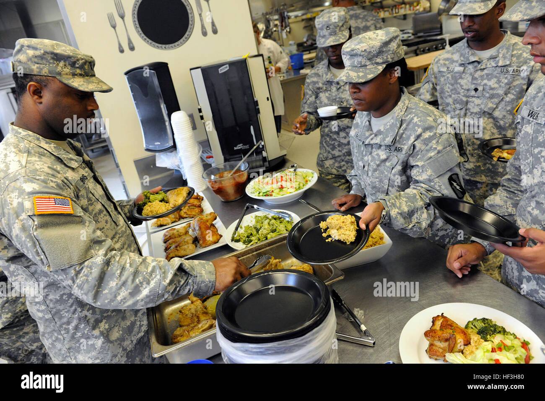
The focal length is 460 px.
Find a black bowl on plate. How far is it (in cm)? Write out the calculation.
Pixel: (272, 308)
Endpoints: (217, 318), (328, 295)
Span in pixels = √((328 − 217)² + (318 − 295)²) = 113 px
Physical span ≈ 21.6 cm
Distance from the camera = focal length × physical span ÷ span in pixels = 460 × 21.6 ÷ 113 = 87.9 cm
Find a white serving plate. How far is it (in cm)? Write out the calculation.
Pixel: (250, 222)
Endpoints: (225, 238), (288, 210)
Span in pixels = √((288 − 225)² + (238 − 210)²) = 69 px
Physical span ≈ 22.5 cm
Distance from the camera = focal length × physical span ÷ span in pixels = 460 × 22.5 ÷ 69 = 150.0 cm
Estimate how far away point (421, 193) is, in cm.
124.6
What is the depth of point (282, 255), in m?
1.280
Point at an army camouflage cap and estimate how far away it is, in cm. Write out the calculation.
Pixel: (57, 63)
Endpoints: (16, 48), (112, 88)
Span in pixels = √((112 − 16)² + (88 − 48)²) = 104 px
Physical span ≈ 23.2 cm
Distance from the camera = focal length × physical span ÷ span in pixels = 460 × 23.2 ÷ 104 = 102.6 cm
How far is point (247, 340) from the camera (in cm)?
77.3
